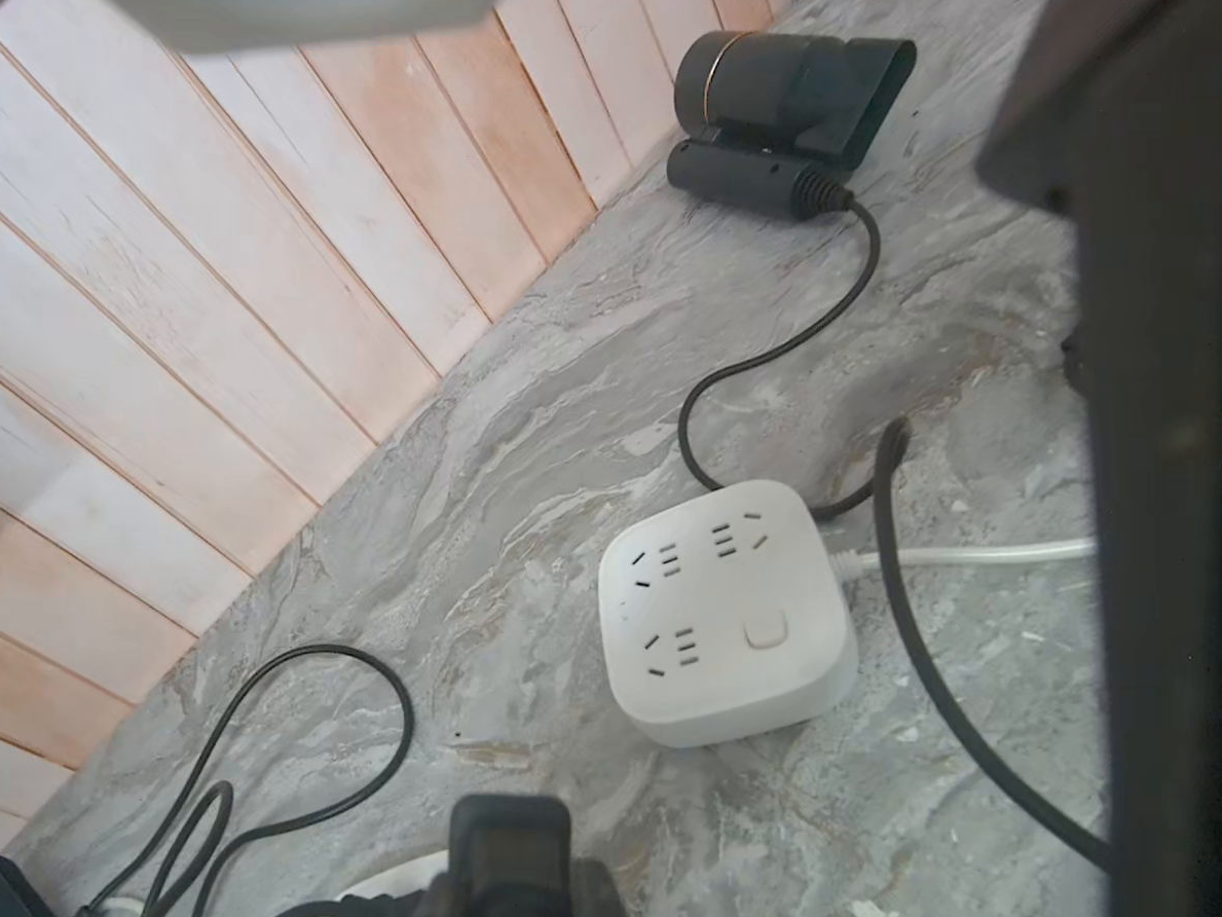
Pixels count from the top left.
**For grasp planning: is the width of the white square power strip near (725, 621) more than 200 millimeters? Reply YES or NO.**
NO

**In the camera's frame, what displacement brings the white square power strip near (725, 621) to where the black blow dryer near (779, 102) is? Give left/right, up/down and forward/back.**
right by 79 millimeters; up by 274 millimeters; forward by 151 millimeters

